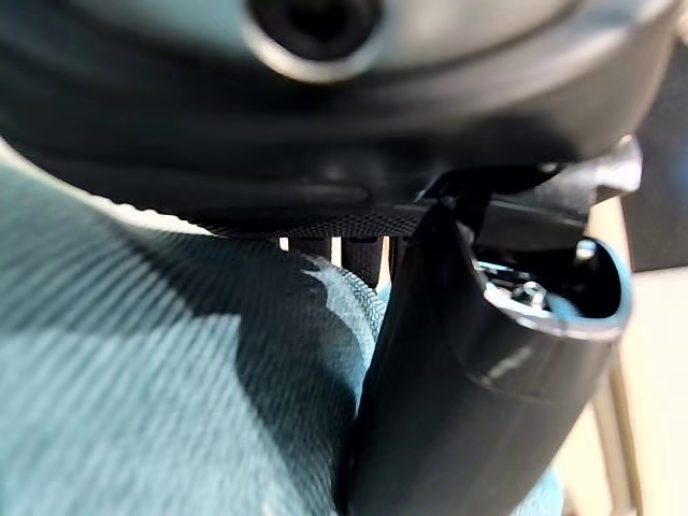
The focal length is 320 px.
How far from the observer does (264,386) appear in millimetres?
76

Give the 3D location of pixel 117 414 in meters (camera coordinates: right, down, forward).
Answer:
(-0.040, 0.024, 0.054)

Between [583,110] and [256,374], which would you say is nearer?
[583,110]

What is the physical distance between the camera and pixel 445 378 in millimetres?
67

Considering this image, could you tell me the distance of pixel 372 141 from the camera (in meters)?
0.056

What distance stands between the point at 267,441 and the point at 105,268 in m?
0.050

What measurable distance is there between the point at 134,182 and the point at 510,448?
9.4 cm

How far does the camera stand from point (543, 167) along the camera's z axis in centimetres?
6.4

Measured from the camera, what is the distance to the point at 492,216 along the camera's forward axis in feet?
0.217

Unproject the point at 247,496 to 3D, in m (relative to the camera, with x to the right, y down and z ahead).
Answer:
(-0.023, 0.046, 0.066)

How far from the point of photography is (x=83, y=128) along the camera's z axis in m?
0.055

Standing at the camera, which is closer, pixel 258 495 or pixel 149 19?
pixel 149 19

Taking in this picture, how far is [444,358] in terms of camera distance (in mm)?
66

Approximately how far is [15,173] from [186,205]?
0.090 ft

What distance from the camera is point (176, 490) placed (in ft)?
0.188

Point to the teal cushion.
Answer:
(162, 409)
